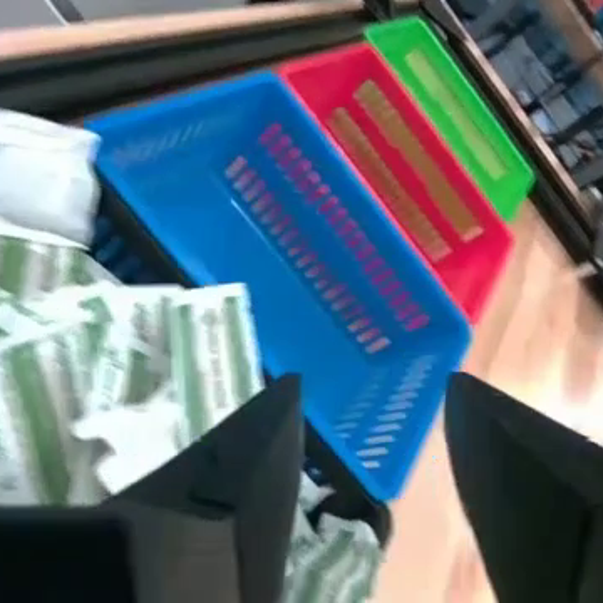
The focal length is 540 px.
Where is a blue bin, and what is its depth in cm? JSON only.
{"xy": [242, 190], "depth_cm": 26.5}
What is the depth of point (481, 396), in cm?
9.2
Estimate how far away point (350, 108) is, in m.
0.341
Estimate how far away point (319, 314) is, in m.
0.274
